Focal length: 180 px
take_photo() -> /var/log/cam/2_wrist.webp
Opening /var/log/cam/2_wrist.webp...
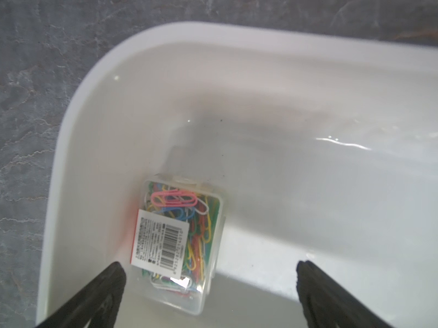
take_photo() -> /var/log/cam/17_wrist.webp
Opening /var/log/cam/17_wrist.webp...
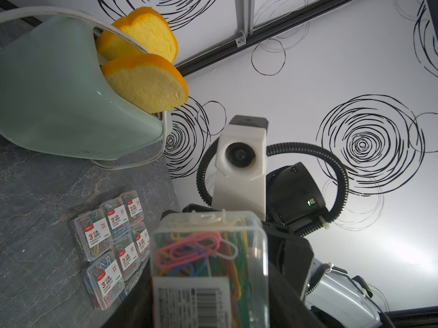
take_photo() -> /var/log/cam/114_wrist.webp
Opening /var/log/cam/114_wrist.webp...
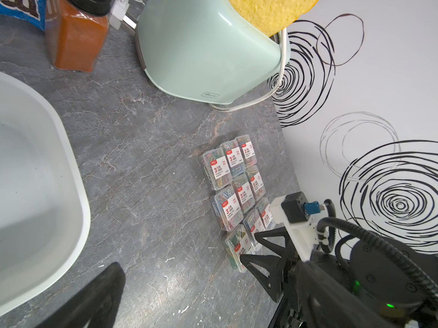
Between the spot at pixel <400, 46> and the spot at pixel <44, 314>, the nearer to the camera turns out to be the spot at pixel <44, 314>.
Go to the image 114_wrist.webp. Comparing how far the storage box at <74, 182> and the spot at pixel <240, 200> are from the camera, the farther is the spot at pixel <240, 200>.
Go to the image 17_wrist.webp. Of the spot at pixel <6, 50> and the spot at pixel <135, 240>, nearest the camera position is the spot at pixel <6, 50>.
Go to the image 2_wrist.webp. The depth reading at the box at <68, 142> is 7 centimeters.
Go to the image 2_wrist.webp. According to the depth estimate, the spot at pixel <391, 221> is 11 centimeters from the camera.
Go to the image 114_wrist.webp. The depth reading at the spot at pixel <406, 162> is 53 centimeters.
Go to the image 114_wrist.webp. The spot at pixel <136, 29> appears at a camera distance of 27 centimeters.
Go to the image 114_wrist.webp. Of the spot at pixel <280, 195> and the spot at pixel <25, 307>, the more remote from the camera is the spot at pixel <280, 195>.
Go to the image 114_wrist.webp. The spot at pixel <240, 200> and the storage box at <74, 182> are 28 centimeters apart.
